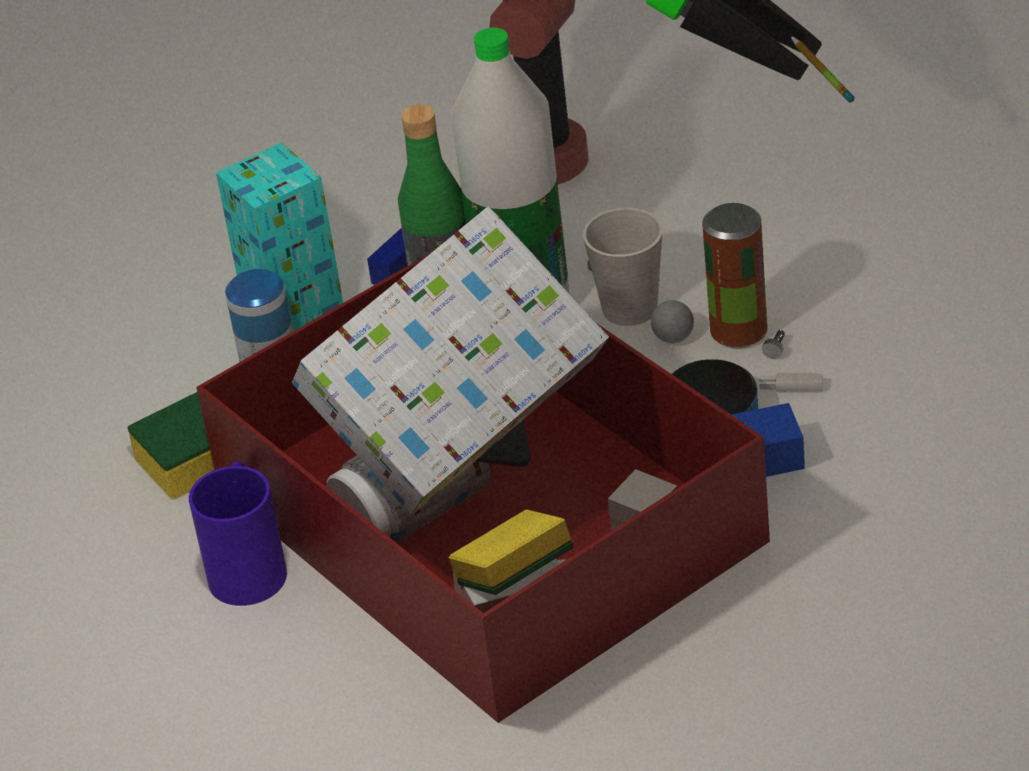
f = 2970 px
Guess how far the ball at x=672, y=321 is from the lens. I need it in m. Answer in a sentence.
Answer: The camera sees the ball at x=672, y=321 at a depth of 2.72 m.
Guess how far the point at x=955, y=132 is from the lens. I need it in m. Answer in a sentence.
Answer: The camera sees the point at x=955, y=132 at a depth of 2.95 m.
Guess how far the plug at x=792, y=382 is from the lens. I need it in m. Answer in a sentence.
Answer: The camera sees the plug at x=792, y=382 at a depth of 2.67 m.
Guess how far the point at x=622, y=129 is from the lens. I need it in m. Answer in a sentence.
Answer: The camera sees the point at x=622, y=129 at a depth of 3.01 m.
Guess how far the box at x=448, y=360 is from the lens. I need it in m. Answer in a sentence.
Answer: The camera sees the box at x=448, y=360 at a depth of 2.46 m.
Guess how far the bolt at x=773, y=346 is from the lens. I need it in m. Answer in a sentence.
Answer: The camera sees the bolt at x=773, y=346 at a depth of 2.71 m.
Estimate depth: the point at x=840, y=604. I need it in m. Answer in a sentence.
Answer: The camera depth at the point at x=840, y=604 is 2.47 m.
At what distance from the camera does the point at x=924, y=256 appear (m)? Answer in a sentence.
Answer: The point at x=924, y=256 lies at roughly 2.81 m from the camera.
